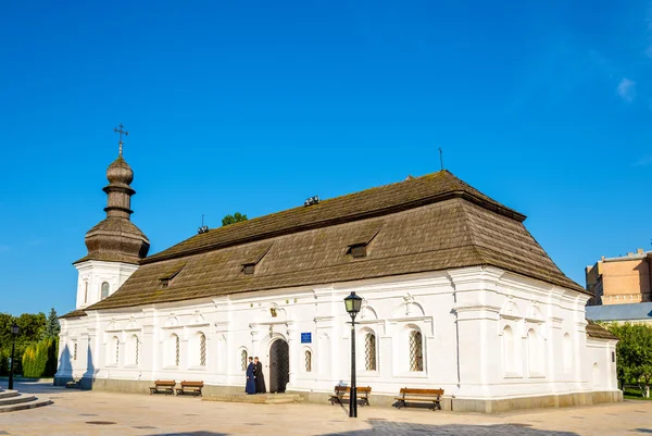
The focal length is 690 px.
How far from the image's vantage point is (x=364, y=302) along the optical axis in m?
24.9

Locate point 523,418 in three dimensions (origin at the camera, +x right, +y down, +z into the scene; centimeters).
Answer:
(550, 557, 1933)

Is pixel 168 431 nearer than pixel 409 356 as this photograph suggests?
Yes

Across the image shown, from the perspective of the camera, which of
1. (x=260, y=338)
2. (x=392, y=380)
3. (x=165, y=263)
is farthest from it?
(x=165, y=263)

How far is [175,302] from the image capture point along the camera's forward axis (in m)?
32.2

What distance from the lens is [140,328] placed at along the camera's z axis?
3453 cm

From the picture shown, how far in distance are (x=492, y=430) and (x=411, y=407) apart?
271 inches

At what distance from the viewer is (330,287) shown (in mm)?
25625

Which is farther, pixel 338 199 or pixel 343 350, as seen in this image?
pixel 338 199

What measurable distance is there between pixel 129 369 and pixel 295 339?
12156mm

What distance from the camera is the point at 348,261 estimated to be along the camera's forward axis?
26047 millimetres

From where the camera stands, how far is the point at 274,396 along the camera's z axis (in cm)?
2505

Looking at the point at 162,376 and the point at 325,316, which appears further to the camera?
the point at 162,376

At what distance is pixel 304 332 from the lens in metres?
26.7

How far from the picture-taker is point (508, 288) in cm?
2314

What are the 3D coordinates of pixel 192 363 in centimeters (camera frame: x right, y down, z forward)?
(-609, 666, 3172)

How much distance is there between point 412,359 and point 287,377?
713cm

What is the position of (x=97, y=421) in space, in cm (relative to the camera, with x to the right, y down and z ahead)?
(-566, 503, 1716)

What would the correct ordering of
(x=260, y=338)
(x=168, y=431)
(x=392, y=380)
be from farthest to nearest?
(x=260, y=338) > (x=392, y=380) > (x=168, y=431)

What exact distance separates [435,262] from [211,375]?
12.4m

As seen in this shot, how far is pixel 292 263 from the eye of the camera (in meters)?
28.4

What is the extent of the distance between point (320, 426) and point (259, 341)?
1237cm

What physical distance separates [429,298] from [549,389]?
19.1ft
